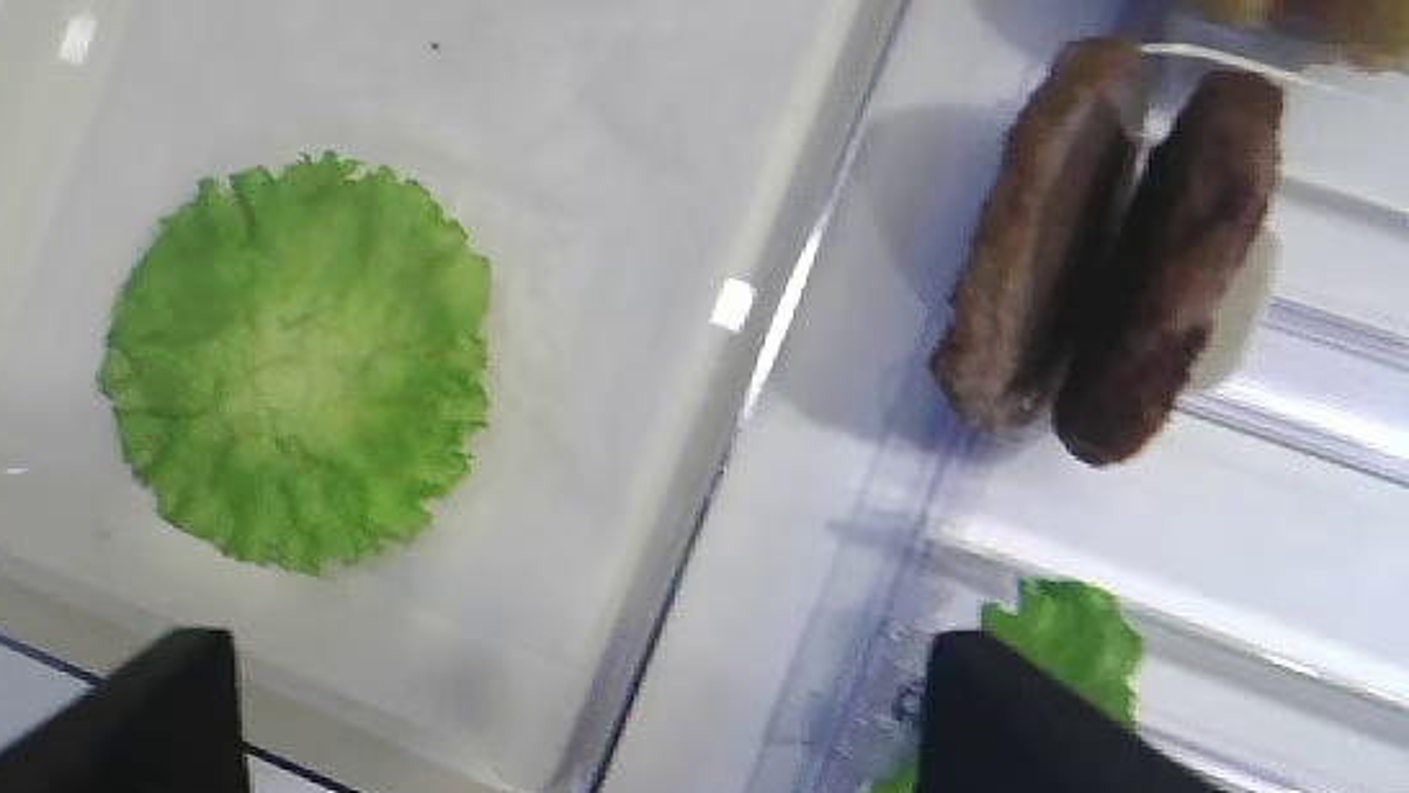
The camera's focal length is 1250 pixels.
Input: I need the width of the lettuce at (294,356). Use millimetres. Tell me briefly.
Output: The breadth of the lettuce at (294,356) is about 112 millimetres.
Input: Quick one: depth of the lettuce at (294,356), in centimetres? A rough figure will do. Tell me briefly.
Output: From where the picture was taken, the lettuce at (294,356) is about 35 centimetres away.
